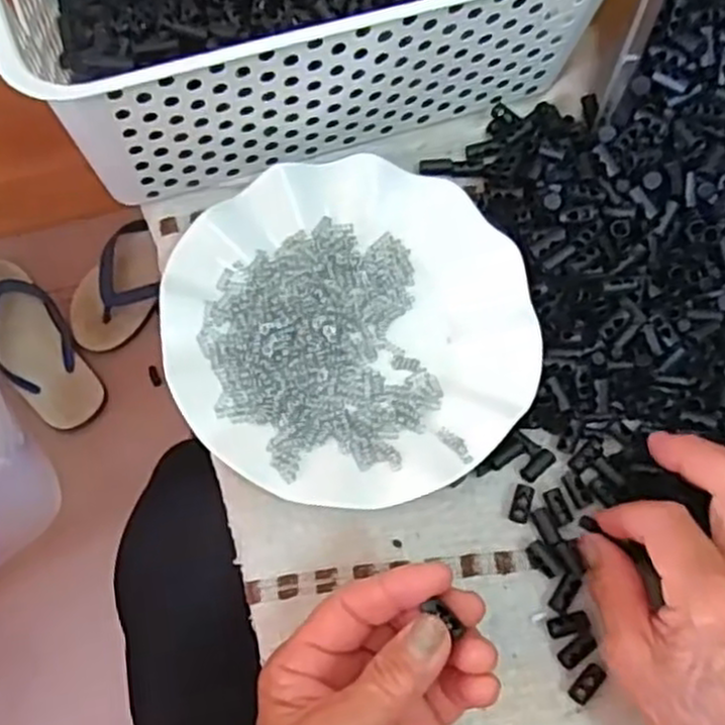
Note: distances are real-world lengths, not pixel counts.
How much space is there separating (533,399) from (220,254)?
0.18m

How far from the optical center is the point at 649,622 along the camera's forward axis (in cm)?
31.9

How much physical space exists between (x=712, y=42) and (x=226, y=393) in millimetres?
292

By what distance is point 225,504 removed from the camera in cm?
37.6

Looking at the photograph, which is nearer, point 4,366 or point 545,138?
point 545,138

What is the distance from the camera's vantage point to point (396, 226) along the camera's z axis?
417mm

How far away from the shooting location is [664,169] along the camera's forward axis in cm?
39.5

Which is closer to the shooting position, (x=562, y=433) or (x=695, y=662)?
(x=695, y=662)

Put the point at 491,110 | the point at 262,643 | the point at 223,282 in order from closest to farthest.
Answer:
1. the point at 262,643
2. the point at 223,282
3. the point at 491,110

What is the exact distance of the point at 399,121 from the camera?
433 mm

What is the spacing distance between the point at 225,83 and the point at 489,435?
20.4 cm

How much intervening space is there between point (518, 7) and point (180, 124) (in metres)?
0.17

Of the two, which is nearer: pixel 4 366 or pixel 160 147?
pixel 160 147

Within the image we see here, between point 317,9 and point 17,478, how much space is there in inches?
25.19

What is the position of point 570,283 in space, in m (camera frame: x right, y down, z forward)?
(0.107, -0.041, 0.397)

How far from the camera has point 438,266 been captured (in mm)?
413

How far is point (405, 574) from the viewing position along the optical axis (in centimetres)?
31.2

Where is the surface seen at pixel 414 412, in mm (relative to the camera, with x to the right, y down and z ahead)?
(26, 25, 384)

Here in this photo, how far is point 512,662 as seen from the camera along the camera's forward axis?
357mm

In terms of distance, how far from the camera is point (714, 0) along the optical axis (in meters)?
0.37

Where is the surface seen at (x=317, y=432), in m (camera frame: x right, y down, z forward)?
(-0.022, 0.035, 0.376)

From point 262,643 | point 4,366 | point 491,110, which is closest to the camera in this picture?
point 262,643

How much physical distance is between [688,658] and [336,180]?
28.4cm
